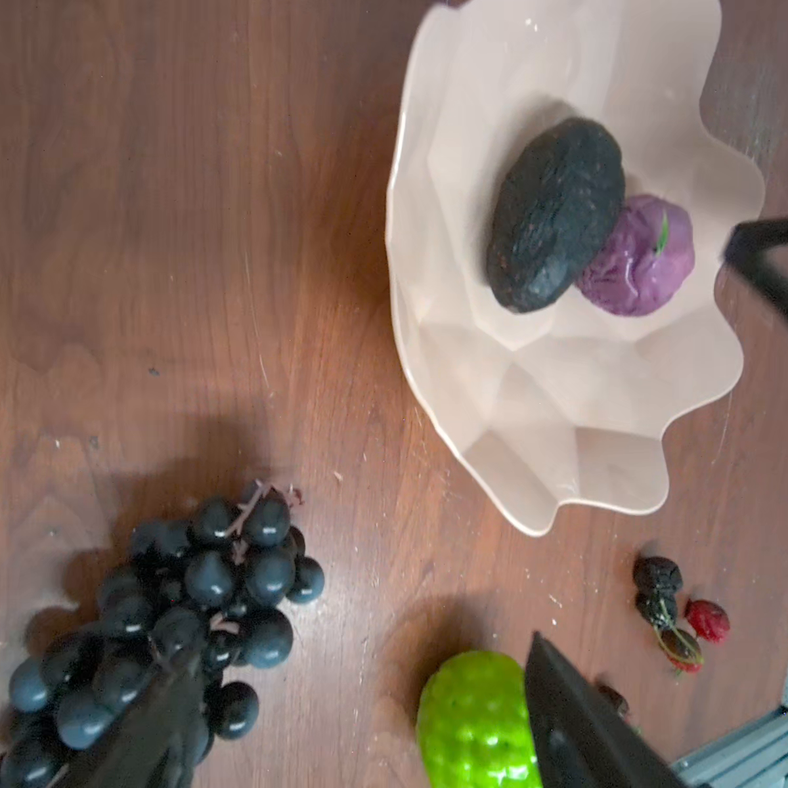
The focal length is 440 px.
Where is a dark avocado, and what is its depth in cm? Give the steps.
Pixel: (559, 203)
Edges: (503, 181), (600, 249)
Apparent size = √((600 - 503)² + (249 - 181)²) = 118 px
Physical size ≈ 5.9 cm
Distance = focal length × physical size / apparent size = 440 × 5.9 / 118 = 22.0 cm
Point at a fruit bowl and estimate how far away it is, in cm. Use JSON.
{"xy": [555, 392], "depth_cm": 25.4}
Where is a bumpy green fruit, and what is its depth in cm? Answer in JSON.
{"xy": [476, 743], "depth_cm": 22.0}
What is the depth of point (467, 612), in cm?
28.1
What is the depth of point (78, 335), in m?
0.169
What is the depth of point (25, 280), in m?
0.160
